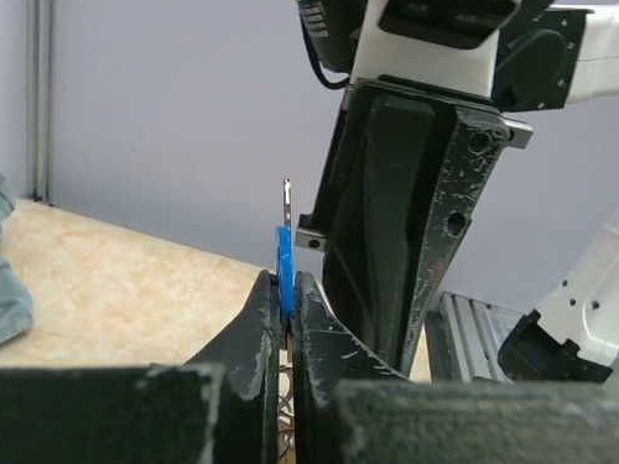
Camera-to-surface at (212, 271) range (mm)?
718
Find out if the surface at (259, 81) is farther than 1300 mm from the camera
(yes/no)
no
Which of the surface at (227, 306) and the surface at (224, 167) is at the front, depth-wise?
surface at (227, 306)
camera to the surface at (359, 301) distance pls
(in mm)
196
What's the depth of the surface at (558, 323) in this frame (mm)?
457
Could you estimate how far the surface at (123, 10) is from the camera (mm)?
716
